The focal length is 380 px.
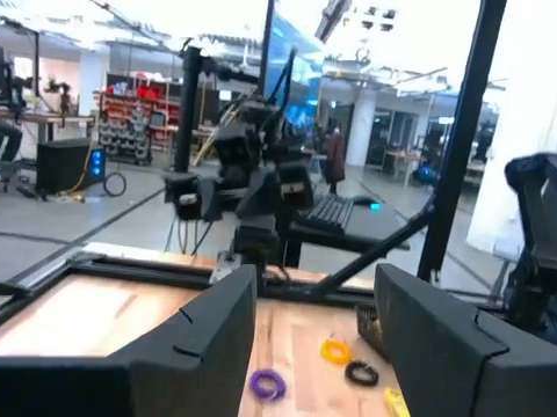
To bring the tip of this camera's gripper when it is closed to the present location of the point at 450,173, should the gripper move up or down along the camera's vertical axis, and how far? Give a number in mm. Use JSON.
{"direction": "up", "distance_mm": 87}

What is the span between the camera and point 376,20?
4.725 m

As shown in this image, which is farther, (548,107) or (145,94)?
(145,94)

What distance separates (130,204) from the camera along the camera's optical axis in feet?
13.551

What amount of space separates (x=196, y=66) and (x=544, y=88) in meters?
3.605

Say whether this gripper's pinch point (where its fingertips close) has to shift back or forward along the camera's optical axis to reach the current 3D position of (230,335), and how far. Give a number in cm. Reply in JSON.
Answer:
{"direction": "back", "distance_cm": 3.6}

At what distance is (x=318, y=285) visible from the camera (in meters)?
0.767

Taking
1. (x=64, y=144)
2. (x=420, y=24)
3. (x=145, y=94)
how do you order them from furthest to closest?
(x=145, y=94) → (x=420, y=24) → (x=64, y=144)

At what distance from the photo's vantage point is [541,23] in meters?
3.421

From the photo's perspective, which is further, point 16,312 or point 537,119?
point 537,119

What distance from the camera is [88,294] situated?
0.679 meters

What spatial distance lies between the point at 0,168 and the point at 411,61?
497.9cm

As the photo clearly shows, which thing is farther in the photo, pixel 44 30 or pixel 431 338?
pixel 44 30

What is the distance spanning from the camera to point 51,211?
11.720 ft

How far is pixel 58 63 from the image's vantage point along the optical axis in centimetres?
488.5

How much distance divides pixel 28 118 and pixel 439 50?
486.2 centimetres

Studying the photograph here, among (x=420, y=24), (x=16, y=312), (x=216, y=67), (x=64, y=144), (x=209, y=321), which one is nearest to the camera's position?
(x=209, y=321)

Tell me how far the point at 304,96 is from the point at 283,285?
810 millimetres

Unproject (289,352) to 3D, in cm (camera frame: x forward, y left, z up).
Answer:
(59.2, -1.8, -22.9)

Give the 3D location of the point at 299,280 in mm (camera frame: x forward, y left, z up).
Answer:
(821, -47, -159)

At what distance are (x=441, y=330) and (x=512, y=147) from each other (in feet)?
13.857

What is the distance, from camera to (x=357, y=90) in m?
5.007

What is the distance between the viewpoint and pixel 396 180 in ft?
16.948

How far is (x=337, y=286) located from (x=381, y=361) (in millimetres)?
191

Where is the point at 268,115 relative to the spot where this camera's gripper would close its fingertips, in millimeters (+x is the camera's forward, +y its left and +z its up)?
(411, 25, 149)

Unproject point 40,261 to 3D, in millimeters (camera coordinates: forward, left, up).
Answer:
(2563, 1624, -361)

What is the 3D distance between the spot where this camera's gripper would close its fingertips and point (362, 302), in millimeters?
695
